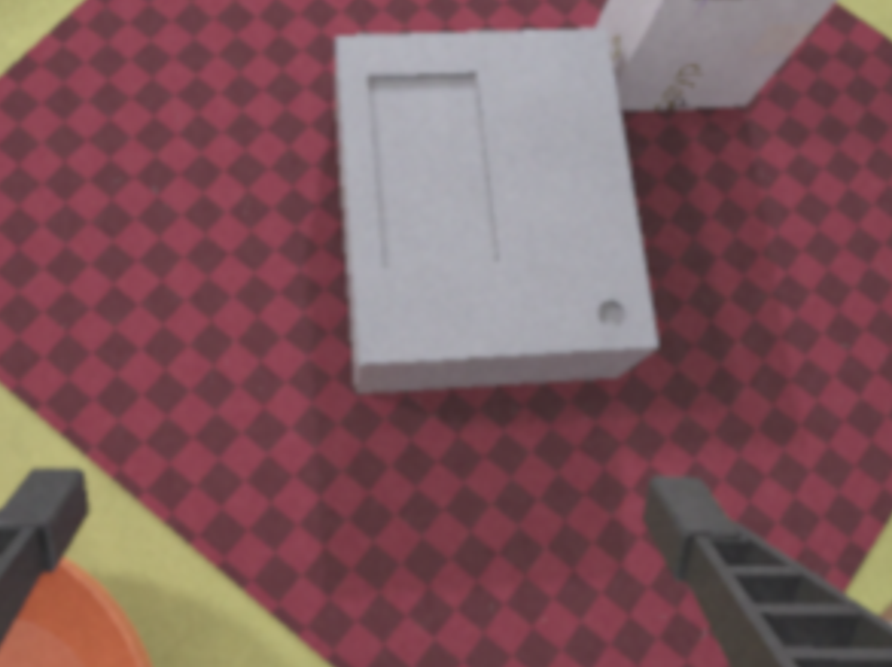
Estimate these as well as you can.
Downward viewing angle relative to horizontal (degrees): 71
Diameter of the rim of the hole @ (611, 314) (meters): 0.01
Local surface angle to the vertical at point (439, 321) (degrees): 90
